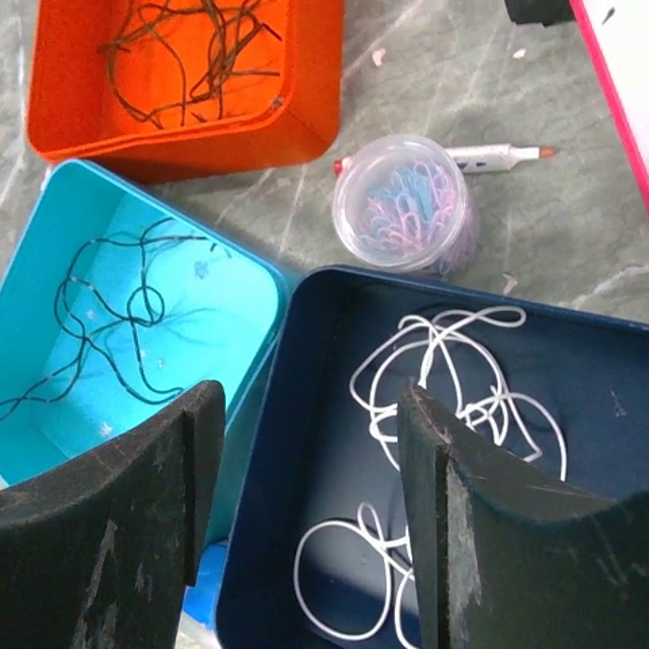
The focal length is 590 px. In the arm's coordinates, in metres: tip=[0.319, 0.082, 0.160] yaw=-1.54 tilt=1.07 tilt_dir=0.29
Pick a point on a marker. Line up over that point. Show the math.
Marker: at (499, 156)
Spot straight below the gripper: (454, 400)
Error right in the picture: about 0.028 m
Error up in the picture: about 0.116 m
Picture right, in the arm's axes = (cos(yaw), sin(yaw)) = (cos(-1.54), sin(-1.54)) = (0.031, -1.000)
Picture up, in the arm's axes = (-sin(yaw), cos(yaw)) = (1.000, 0.031)
Move = error right * picture right + error up * picture up = 0.028 * (0.031, -1.000) + 0.116 * (1.000, 0.031) = (0.117, -0.024) m
Goal = tip + move = (0.319, 0.082) + (0.117, -0.024) = (0.436, 0.058) m
Distance to move = sqrt(0.117^2 + (-0.024)^2) = 0.119 m
Lined up before moving (within 0.02 m)? 0.119 >= 0.02, so no
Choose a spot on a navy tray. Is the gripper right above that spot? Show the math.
Navy tray: at (642, 392)
Spot straight below the gripper: (454, 400)
Error right in the picture: about 0.082 m
Error up in the picture: about 0.003 m
Picture right, in the arm's axes = (cos(yaw), sin(yaw)) = (cos(-1.54), sin(-1.54)) = (0.031, -1.000)
Picture up, in the arm's axes = (-sin(yaw), cos(yaw)) = (1.000, 0.031)
Move = error right * picture right + error up * picture up = 0.082 * (0.031, -1.000) + 0.003 * (1.000, 0.031) = (0.006, -0.082) m
Goal = tip + move = (0.319, 0.082) + (0.006, -0.082) = (0.325, 0.000) m
Distance to move = sqrt(0.006^2 + (-0.082)^2) = 0.082 m
Lined up (within 0.02 m)? 0.082 >= 0.02, so no
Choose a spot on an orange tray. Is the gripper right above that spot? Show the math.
Orange tray: at (195, 135)
Spot straight below the gripper: (454, 400)
Error right in the picture: about -0.119 m
Error up in the picture: about 0.136 m
Picture right, in the arm's axes = (cos(yaw), sin(yaw)) = (cos(-1.54), sin(-1.54)) = (0.031, -1.000)
Picture up, in the arm's axes = (-sin(yaw), cos(yaw)) = (1.000, 0.031)
Move = error right * picture right + error up * picture up = -0.119 * (0.031, -1.000) + 0.136 * (1.000, 0.031) = (0.132, 0.123) m
Goal = tip + move = (0.319, 0.082) + (0.132, 0.123) = (0.451, 0.205) m
Distance to move = sqrt(0.132^2 + 0.123^2) = 0.180 m
Lined up (within 0.02 m)? 0.180 >= 0.02, so no
